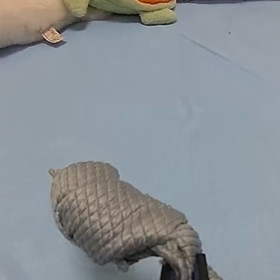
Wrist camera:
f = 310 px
Question: Give me the range from the camera to the spot at (247, 78).
Answer: 368 mm

Question: How far would I have to move to get from the bed at pixel (233, 104) to the grey quilted cloth at pixel (113, 214) in a straight line?
Answer: 258 mm

Question: Need depth of the grey quilted cloth at pixel (113, 214) from the camera.
Answer: 116 mm

Question: What distance is the spot at (101, 87) from the camera at?
Answer: 353 mm

Question: Give the depth of the bed at pixel (233, 104) relative to the camera.
Answer: 336 mm

Question: What depth would a depth sensor at the camera report for the spot at (147, 88)?
Answer: 352 mm

